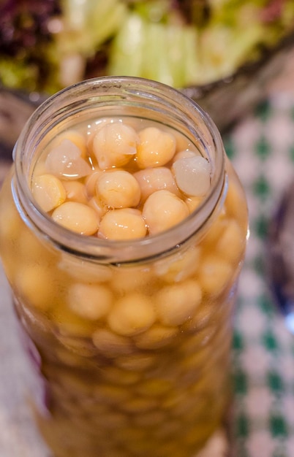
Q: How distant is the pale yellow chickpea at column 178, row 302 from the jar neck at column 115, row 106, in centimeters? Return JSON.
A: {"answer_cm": 7.3}
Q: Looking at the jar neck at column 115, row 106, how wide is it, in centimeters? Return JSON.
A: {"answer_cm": 6.3}
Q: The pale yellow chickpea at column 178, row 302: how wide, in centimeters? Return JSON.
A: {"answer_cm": 1.1}
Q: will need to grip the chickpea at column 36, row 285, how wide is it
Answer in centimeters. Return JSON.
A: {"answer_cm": 1.5}
